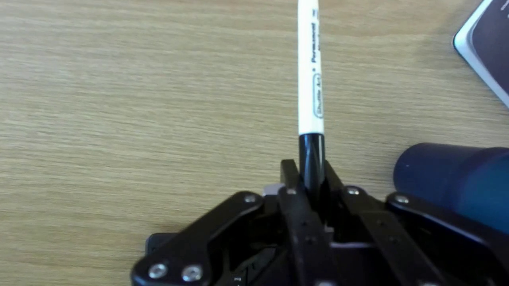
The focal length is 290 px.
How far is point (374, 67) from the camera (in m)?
0.26
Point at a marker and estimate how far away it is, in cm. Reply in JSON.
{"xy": [311, 139], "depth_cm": 13.9}
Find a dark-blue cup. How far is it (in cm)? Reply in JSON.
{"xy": [455, 175], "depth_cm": 20.2}
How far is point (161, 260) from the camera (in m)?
0.09
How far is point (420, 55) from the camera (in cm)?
25.9
